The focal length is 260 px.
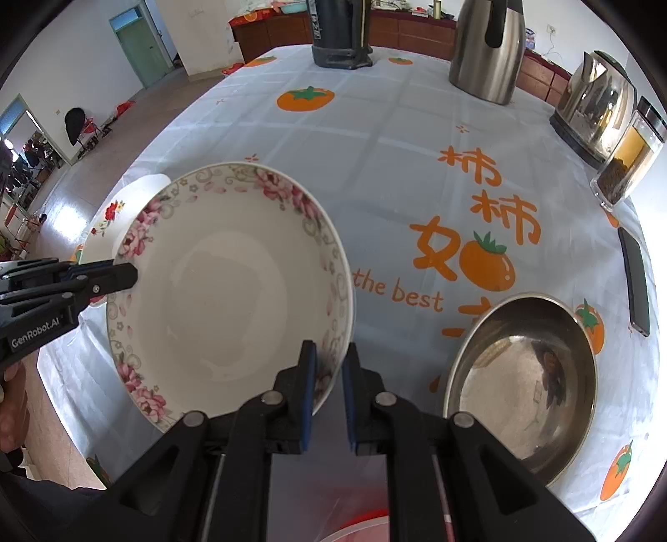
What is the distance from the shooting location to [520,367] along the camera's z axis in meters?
0.139

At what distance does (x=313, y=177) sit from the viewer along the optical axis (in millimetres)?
245

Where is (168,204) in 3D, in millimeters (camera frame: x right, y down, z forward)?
(-113, -58, 151)

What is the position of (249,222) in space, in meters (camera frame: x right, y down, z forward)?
(-0.049, -0.040, 0.155)

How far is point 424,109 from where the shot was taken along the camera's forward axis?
0.285m

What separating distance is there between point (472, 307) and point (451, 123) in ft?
0.867

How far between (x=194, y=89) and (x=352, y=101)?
11.969 ft

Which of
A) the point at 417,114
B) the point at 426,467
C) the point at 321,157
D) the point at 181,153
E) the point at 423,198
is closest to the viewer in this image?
the point at 426,467

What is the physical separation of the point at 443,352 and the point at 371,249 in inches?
3.97

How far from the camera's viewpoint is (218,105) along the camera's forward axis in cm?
35.8

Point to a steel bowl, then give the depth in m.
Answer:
(520, 375), 0.139 m

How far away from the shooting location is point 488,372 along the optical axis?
0.146 m

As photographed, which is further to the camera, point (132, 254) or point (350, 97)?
point (350, 97)

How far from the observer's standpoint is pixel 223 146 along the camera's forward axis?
29.2 centimetres

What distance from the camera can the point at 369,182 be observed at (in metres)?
0.235

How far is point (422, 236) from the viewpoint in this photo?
0.678 ft

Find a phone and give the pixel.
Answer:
(635, 284)

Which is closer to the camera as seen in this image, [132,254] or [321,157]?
[132,254]

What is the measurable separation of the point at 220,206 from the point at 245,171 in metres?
0.032
